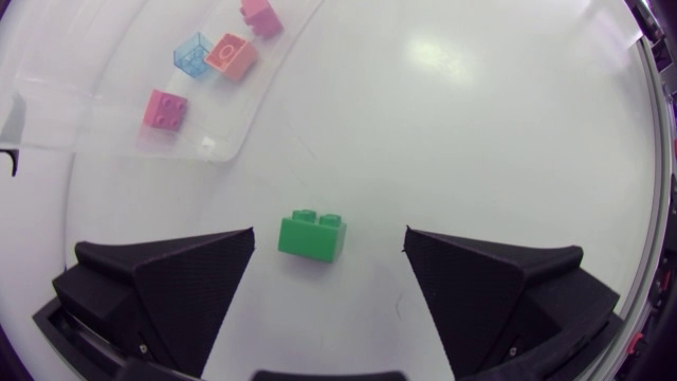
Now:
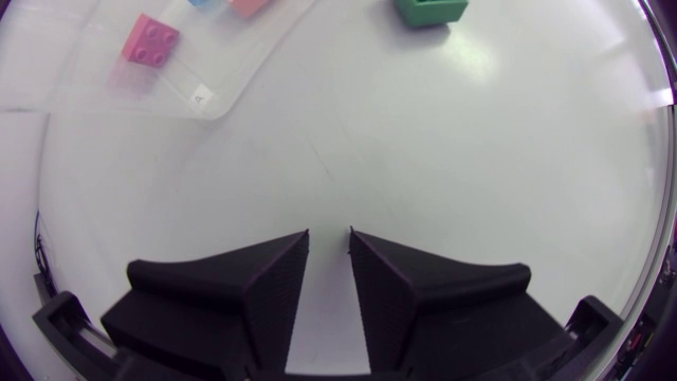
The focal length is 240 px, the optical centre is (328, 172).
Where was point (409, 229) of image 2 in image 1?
[383, 211]
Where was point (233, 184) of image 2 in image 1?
[248, 205]
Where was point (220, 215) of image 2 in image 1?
hidden
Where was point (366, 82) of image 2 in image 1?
[329, 111]
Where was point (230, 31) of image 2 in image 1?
[226, 93]
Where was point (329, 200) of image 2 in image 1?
[318, 202]
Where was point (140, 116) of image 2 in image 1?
[166, 169]
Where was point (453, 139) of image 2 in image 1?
[401, 135]
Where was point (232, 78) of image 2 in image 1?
[235, 129]
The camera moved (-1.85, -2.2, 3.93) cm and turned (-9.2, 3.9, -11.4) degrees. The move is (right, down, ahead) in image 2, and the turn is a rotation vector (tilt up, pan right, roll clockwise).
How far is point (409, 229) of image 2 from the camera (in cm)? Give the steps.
In image 1: (383, 211)
Lens distortion: small
Corrected for the turn = (383, 211) rotated by (9.2, -3.9, 11.4) degrees = (361, 180)
Disparity in y = 180 - 229 = -49 px
Pixels from centre = 180 - 172 = 8 px
Depth = (focal length * move down - pixels from centre * move ahead) / disparity = (240 * (-2.2) - 8 * 3.93) / (-49) = (-528 - 31.44) / (-49) = -559.44 / (-49) = 11.4 cm
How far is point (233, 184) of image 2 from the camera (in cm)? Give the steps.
In image 1: (248, 205)
Lens distortion: small
Corrected for the turn = (248, 205) rotated by (9.2, -3.9, 11.4) degrees = (229, 148)
Disparity in y = 148 - 184 = -36 px
Pixels from centre = 148 - 172 = -24 px
Depth = (focal length * move down - pixels from centre * move ahead) / disparity = (240 * (-2.2) - (-24) * 3.93) / (-36) = (-528 - (-94.32)) / (-36) = -433.68 / (-36) = 12.0 cm
